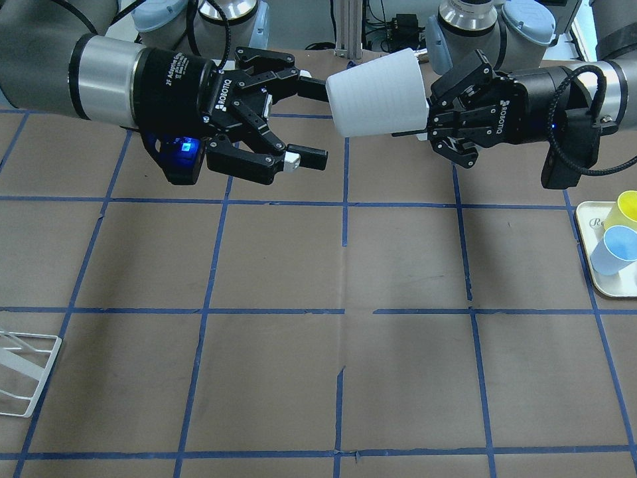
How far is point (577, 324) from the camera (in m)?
0.86
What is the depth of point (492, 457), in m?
0.74
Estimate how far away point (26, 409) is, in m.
0.74
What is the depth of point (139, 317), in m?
0.83
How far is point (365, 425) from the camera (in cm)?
75.4
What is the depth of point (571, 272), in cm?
90.9
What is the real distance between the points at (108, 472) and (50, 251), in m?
0.43
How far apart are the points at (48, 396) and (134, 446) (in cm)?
17.0
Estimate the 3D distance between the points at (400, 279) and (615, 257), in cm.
40.0
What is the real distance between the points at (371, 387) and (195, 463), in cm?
29.7
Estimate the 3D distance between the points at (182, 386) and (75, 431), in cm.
16.5
